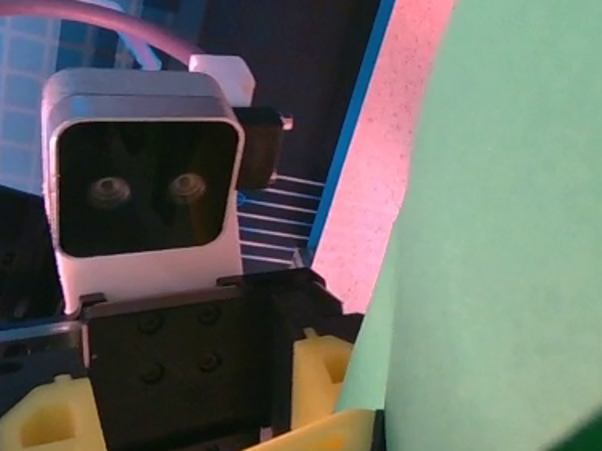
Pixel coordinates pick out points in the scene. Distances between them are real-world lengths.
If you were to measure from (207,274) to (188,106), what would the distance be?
57 mm

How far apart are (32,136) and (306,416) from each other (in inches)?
22.23

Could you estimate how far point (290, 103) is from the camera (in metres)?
0.671

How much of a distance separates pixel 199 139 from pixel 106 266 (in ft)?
0.155

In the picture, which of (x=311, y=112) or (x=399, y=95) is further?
(x=311, y=112)

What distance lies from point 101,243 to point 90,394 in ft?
0.128

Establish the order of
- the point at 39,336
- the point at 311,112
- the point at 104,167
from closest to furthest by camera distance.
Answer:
the point at 104,167
the point at 39,336
the point at 311,112

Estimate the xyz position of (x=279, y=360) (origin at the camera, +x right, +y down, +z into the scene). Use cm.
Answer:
(-0.6, 3.9, 18.3)

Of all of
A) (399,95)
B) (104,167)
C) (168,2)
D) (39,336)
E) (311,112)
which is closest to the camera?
(104,167)

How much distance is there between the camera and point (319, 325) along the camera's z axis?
0.570ft

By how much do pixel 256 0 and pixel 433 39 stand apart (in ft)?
0.671

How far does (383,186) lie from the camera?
22.11 inches

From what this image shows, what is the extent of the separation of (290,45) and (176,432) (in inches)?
20.43

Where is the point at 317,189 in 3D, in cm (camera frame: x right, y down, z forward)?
(2.0, -4.1, 71.7)

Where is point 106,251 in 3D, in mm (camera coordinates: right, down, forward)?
(-50, 7, 169)

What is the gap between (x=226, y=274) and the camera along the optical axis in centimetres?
19.0

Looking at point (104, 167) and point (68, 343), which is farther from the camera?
point (68, 343)

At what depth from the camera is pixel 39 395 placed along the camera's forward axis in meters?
0.145

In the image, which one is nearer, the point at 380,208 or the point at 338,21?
the point at 380,208

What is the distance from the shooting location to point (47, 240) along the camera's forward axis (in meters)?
0.239

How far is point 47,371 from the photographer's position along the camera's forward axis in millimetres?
151

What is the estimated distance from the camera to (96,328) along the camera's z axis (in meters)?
0.170

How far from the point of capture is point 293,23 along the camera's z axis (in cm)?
63.6
